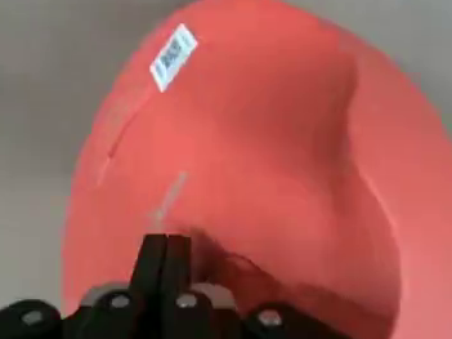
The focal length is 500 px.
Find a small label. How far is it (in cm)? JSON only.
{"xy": [182, 44], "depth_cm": 19.8}
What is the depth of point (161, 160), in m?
0.175
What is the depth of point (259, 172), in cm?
15.9
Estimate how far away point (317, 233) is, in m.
0.150
